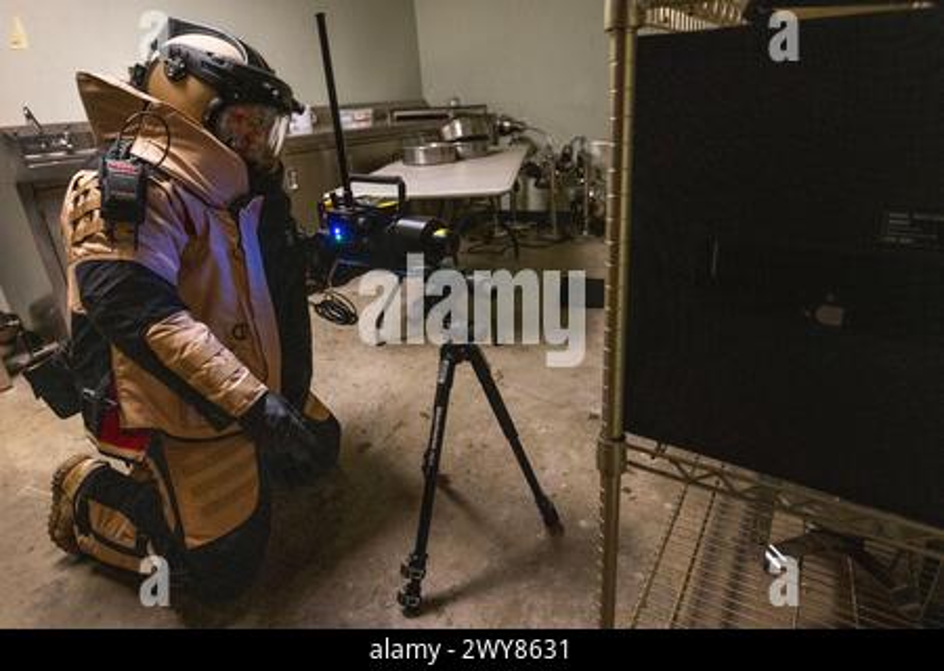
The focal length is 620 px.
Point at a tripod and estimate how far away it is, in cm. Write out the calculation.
Location: (435, 456)
Opposite edges: (418, 613), (481, 351)
Apparent size = √((481 - 418)² + (613 - 351)²) = 269 px
Actual size ≈ 64.2 cm
Distance from the camera = focal length · actual size / apparent size = 620 · 64.2 / 269 = 148.0 cm
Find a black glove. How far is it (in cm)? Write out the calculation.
Location: (286, 441)
Opposite edges: (254, 403), (315, 477)
Apparent size = √((315 - 254)² + (477 - 403)²) = 96 px
Actual size ≈ 20.8 cm
Distance from the camera = focal length · actual size / apparent size = 620 · 20.8 / 96 = 134.3 cm
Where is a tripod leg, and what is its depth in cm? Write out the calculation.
Location: (428, 487)
Opposite edges: (408, 615), (449, 349)
Apparent size = √((449 - 408)² + (615 - 349)²) = 269 px
Actual size ≈ 64.0 cm
Distance from the camera = focal length · actual size / apparent size = 620 · 64.0 / 269 = 147.5 cm
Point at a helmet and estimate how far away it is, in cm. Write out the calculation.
Location: (221, 89)
Opposite edges: (156, 40), (284, 137)
Apparent size = √((284 - 156)² + (137 - 40)²) = 161 px
Actual size ≈ 35.8 cm
Distance from the camera = focal length · actual size / apparent size = 620 · 35.8 / 161 = 137.9 cm
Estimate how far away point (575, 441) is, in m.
2.076
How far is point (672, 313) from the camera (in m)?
0.974
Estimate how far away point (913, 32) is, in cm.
72.2
